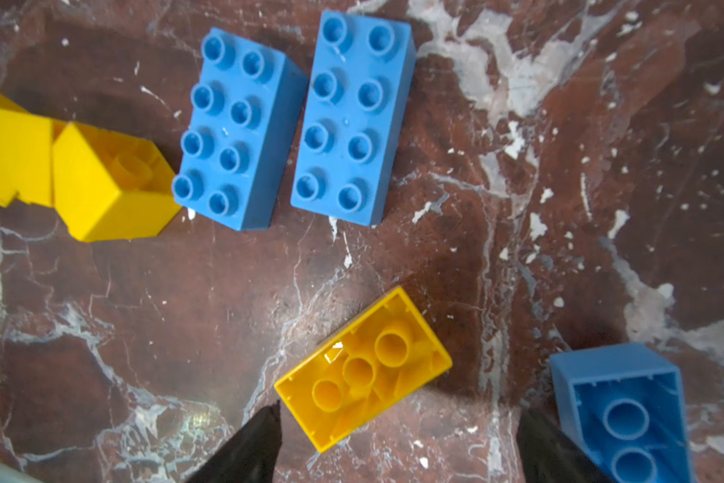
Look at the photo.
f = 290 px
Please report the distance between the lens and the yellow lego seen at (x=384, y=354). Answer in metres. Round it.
Around 0.11m.

